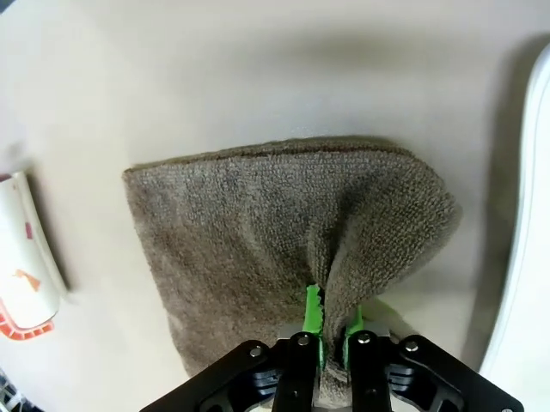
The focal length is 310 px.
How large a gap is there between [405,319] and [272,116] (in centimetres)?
12.5

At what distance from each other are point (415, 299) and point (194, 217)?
121 millimetres

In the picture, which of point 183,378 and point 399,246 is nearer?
point 399,246

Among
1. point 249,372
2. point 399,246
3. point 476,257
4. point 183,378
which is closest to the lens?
point 249,372

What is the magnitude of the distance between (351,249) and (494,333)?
0.11 meters

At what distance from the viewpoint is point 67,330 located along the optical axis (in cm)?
24.5

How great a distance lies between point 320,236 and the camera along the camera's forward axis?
0.439ft

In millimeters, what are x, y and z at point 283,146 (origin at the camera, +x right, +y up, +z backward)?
(6, 30, -134)

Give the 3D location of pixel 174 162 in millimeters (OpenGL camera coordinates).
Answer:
(-48, 27, -151)

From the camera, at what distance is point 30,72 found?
0.15 m

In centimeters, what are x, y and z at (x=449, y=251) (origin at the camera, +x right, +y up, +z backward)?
(8.7, -1.8, -13.5)

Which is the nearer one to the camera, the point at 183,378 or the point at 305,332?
the point at 305,332

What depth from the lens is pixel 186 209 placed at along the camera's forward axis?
0.15m

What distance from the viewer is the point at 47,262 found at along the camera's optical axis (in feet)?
0.59

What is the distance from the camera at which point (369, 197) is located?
0.401 feet

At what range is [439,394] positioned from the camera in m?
0.07

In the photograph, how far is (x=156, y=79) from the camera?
5.47 inches

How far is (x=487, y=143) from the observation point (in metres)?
0.11

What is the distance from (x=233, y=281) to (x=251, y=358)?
0.227 feet

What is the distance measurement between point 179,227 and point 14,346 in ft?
1.39

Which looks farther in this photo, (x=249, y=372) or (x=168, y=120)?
(x=168, y=120)

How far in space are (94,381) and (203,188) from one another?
0.28 meters

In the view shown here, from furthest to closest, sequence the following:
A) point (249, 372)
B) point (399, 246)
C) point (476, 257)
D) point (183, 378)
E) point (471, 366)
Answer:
point (183, 378)
point (471, 366)
point (476, 257)
point (399, 246)
point (249, 372)
